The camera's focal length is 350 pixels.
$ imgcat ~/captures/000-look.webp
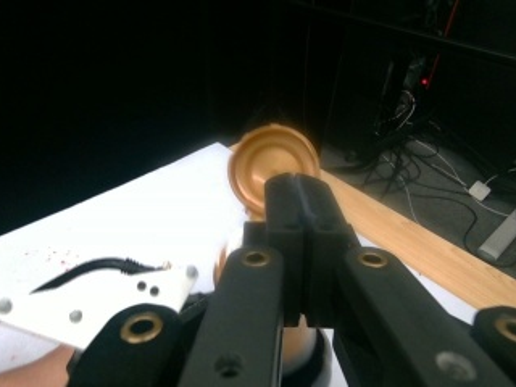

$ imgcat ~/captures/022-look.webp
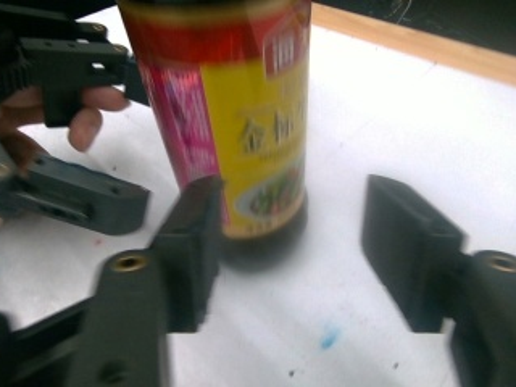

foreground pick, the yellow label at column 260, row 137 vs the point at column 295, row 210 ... the yellow label at column 260, row 137
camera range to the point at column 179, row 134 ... 13 cm
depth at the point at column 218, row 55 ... 10 cm
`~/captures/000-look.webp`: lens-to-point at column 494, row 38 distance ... 149 cm
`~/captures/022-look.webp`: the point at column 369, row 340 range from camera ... 16 cm
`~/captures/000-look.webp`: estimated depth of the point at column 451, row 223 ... 147 cm
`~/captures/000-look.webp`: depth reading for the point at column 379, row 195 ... 160 cm
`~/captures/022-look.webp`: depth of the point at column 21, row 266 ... 20 cm
